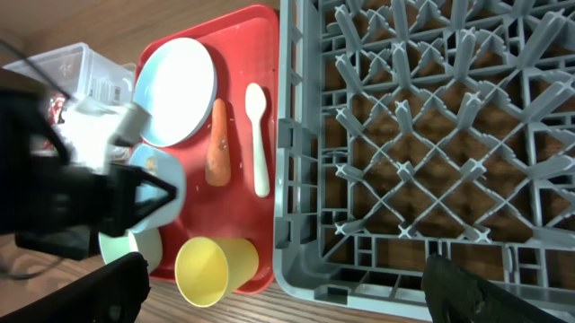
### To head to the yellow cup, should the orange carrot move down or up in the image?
down

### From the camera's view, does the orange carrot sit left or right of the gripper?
left

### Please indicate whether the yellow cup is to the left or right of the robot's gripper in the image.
left

